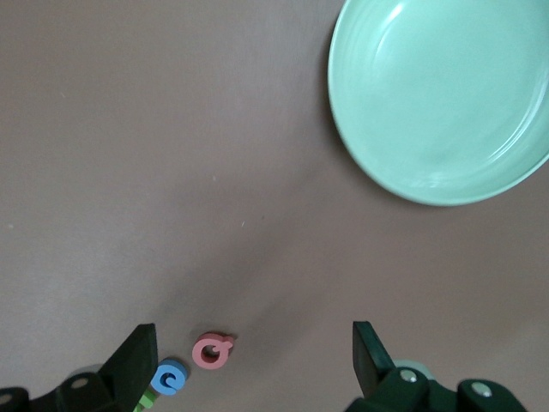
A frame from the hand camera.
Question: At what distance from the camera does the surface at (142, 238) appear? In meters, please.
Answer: 0.283 m.

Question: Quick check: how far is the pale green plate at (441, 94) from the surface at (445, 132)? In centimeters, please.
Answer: 3.0 cm.

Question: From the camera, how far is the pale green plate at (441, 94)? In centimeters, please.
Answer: 26.6 cm.

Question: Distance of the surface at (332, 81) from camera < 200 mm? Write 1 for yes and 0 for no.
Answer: 0

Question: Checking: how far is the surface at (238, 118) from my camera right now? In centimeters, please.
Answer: 26.6 cm.

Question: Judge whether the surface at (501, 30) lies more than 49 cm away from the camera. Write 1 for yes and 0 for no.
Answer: 0

